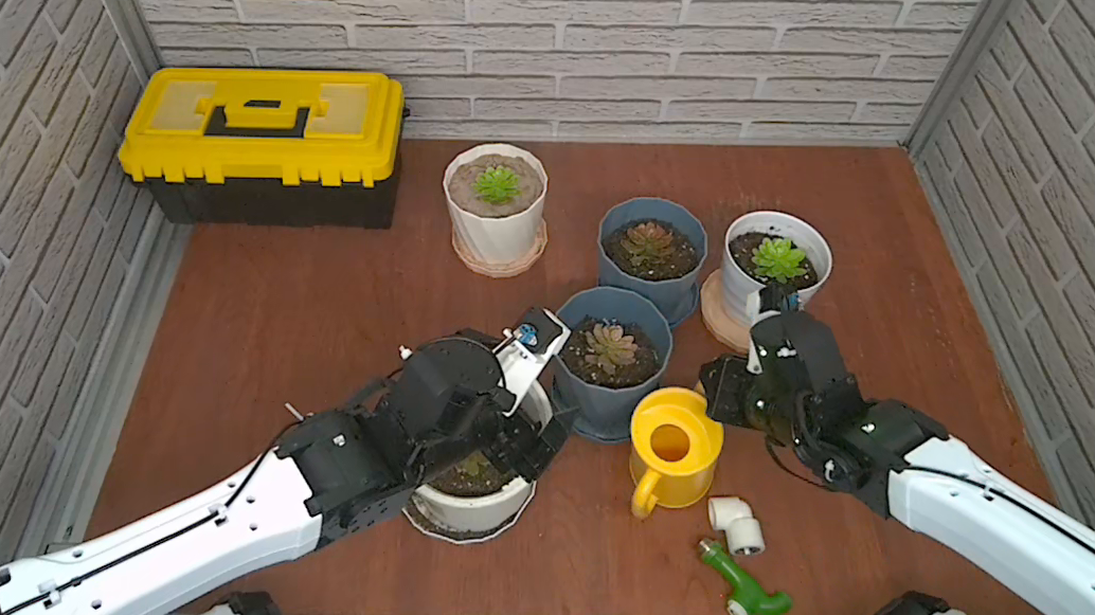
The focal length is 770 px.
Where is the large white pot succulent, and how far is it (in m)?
(468, 501), 0.734 m
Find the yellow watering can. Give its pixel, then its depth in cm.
(671, 457), 78.8 cm
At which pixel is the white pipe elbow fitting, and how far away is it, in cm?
(743, 530), 82.6 cm
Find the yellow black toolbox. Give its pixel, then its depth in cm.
(321, 149), 102.4 cm
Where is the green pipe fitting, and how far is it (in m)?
(748, 596), 0.801 m
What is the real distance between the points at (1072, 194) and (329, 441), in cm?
90.5
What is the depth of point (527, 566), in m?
0.83
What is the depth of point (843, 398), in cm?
64.9
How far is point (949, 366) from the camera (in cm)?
98.8
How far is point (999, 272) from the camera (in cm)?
106.8
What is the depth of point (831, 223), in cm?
113.5
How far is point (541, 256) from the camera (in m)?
1.09
